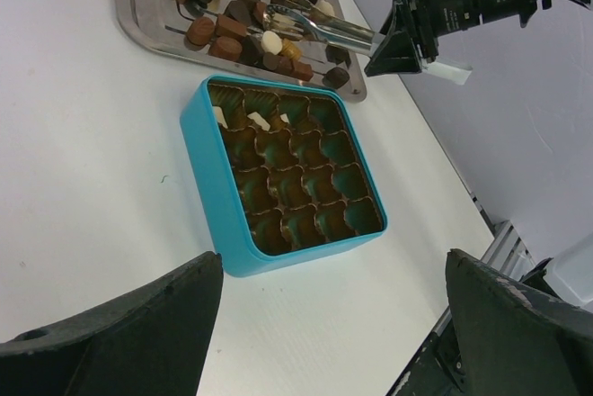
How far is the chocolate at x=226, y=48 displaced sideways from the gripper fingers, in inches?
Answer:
4.8 inches to the left
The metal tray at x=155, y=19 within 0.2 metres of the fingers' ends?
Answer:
No
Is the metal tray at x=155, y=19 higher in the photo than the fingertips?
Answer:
Yes
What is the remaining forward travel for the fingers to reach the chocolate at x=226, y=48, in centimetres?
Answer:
34.2 centimetres
